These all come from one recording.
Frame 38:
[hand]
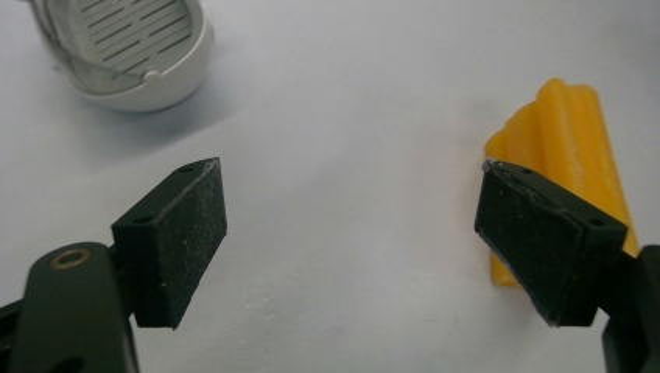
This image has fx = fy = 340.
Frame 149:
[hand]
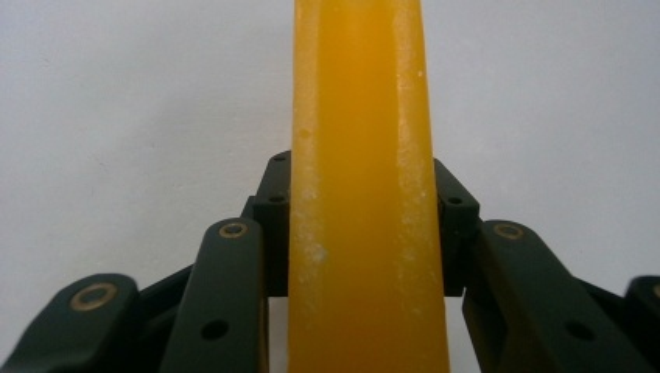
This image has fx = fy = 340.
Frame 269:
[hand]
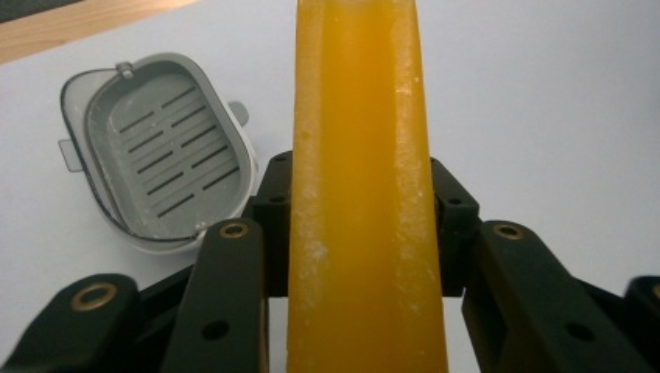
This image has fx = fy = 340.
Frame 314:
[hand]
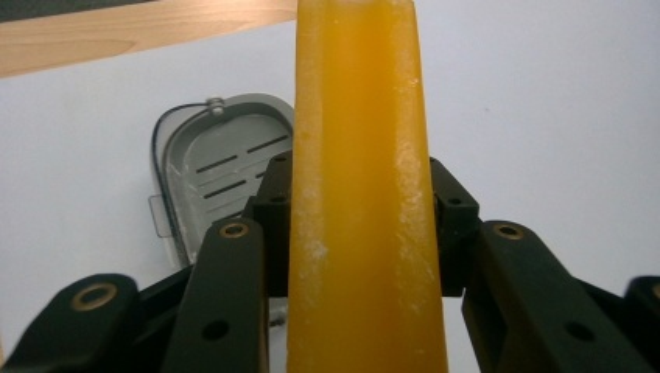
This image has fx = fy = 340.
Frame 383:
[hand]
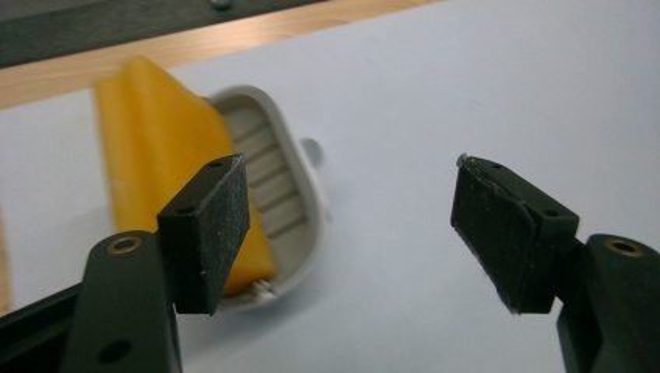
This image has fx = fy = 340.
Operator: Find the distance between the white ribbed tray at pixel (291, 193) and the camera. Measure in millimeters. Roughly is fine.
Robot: 195 mm
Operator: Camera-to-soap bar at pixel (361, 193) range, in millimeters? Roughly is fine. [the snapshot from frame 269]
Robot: 75 mm
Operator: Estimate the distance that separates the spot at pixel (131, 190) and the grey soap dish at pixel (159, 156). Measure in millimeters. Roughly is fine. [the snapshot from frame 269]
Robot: 27 mm
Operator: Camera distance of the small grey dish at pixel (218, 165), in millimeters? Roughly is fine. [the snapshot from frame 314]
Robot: 196 mm
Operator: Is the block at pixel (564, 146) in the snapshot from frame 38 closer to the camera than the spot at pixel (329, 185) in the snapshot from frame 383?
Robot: yes
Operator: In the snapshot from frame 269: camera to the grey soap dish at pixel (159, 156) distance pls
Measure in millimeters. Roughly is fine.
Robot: 211 mm
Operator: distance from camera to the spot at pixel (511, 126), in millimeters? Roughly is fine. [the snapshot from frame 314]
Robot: 285 mm
